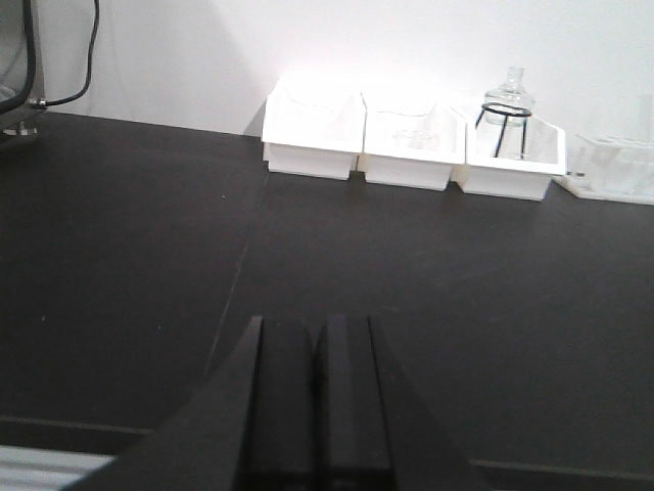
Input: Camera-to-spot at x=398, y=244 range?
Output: 59.6 cm.
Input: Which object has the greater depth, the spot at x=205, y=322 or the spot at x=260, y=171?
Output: The spot at x=260, y=171.
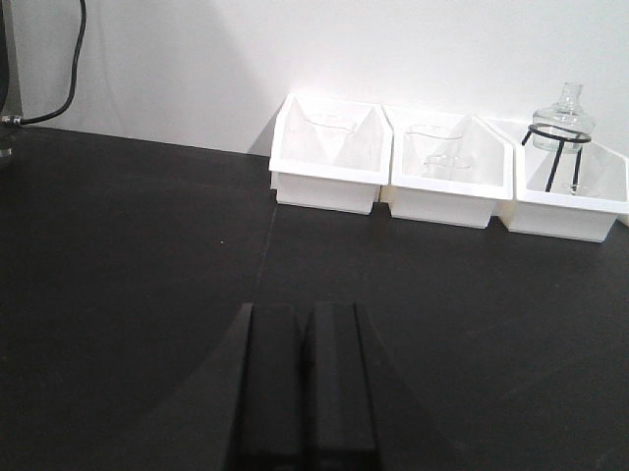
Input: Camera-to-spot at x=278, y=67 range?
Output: 77.3 cm.
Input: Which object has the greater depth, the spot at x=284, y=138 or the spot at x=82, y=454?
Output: The spot at x=284, y=138.
